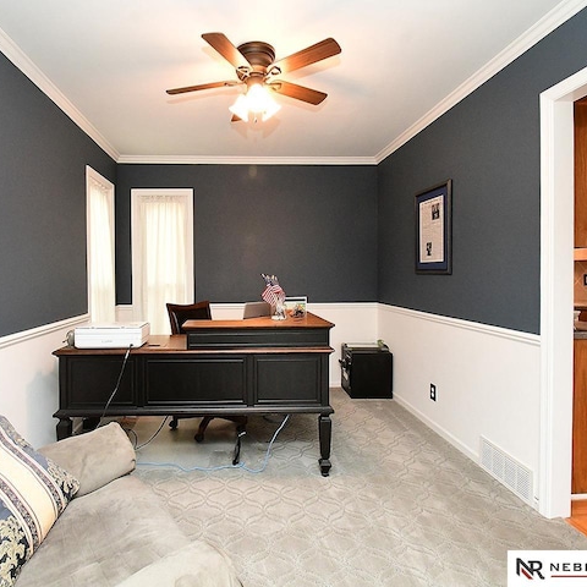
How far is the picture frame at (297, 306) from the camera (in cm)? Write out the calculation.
Edges: (284, 306), (307, 306)
Real size ~ 17.0 cm
Size in pixels = 307 - 284 = 23 px
Focal length ~ 430 px
Distance = focal length * real size / size in pixels = 430 * 17.0 / 23 = 317.8 cm
